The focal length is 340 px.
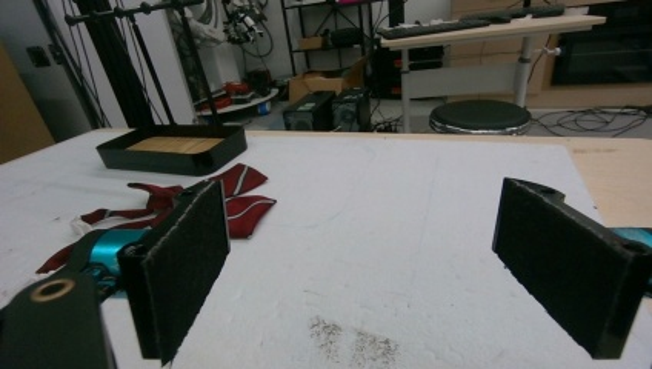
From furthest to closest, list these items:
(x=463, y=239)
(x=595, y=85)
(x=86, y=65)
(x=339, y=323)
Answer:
(x=595, y=85), (x=86, y=65), (x=463, y=239), (x=339, y=323)

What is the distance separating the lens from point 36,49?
184.7cm

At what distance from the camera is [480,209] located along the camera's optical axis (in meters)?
0.275

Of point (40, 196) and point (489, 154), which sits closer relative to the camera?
point (489, 154)

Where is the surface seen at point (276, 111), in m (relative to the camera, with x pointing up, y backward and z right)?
(0.673, -3.103, -0.460)

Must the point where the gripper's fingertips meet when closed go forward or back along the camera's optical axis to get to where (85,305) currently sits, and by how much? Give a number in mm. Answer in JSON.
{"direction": "back", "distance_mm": 60}

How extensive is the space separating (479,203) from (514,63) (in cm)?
176.0

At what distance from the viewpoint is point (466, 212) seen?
0.275 metres

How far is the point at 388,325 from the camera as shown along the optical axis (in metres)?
0.190

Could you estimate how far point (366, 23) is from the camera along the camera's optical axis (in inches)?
120.12

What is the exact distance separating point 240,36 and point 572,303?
329.9 centimetres

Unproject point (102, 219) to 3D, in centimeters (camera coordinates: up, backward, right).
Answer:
(-3.5, -33.4, -22.5)

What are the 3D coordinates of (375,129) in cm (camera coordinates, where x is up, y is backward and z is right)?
(35.4, -218.8, 32.9)

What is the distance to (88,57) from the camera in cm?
135.3

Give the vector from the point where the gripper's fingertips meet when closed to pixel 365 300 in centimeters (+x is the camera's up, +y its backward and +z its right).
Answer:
(-6.6, -9.5, 1.6)

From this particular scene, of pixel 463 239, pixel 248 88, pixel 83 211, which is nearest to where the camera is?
pixel 463 239

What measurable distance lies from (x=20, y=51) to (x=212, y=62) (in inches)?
52.97

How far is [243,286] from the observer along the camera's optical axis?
232 mm

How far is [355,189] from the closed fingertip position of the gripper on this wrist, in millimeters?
220

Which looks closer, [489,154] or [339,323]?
[339,323]

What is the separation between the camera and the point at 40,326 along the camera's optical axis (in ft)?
0.159

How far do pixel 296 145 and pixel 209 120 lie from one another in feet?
9.084

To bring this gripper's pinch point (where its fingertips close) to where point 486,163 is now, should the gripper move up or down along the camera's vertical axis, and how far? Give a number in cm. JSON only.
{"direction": "up", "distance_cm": 2.7}

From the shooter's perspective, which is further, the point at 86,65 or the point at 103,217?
the point at 86,65

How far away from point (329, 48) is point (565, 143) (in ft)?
9.827

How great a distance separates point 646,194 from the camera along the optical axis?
0.269 m

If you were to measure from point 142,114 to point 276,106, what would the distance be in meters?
1.933
